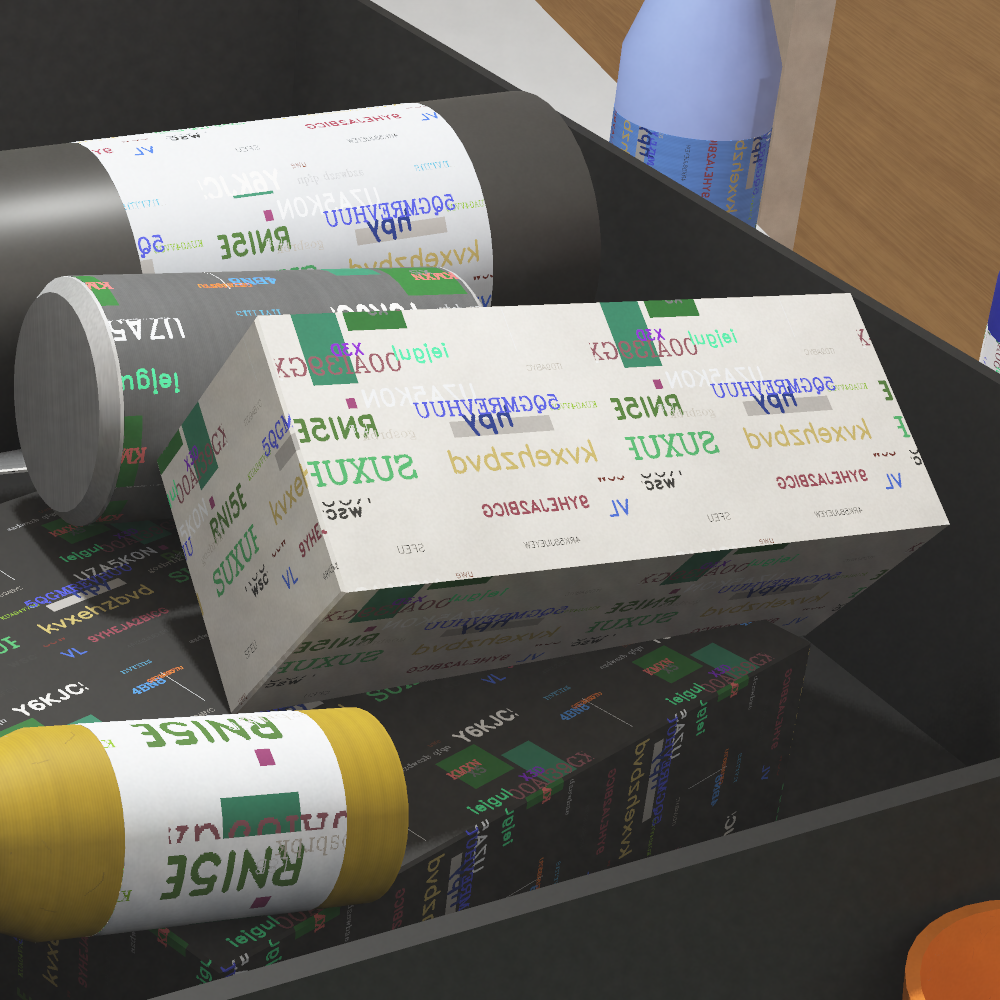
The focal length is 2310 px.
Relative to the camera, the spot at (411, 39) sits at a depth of 91 cm.
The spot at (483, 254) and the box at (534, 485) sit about 18 cm from each other.
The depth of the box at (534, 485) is 55 cm.
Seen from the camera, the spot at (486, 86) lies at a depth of 87 cm.
